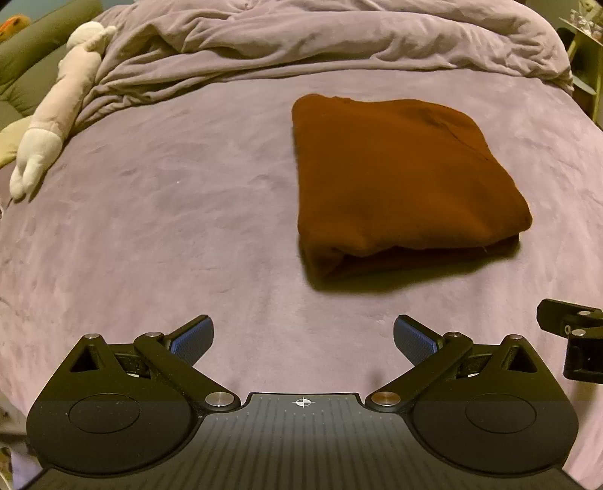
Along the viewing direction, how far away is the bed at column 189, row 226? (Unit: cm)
Around 30.2 cm

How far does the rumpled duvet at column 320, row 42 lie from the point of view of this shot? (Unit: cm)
Around 45.8 cm

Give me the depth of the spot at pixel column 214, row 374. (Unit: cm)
Around 20.7 cm

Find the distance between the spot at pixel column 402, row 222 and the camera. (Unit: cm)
Around 20.1 cm

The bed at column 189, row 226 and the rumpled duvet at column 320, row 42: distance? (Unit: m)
Around 0.453 m

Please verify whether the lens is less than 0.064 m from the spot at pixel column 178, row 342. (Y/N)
N

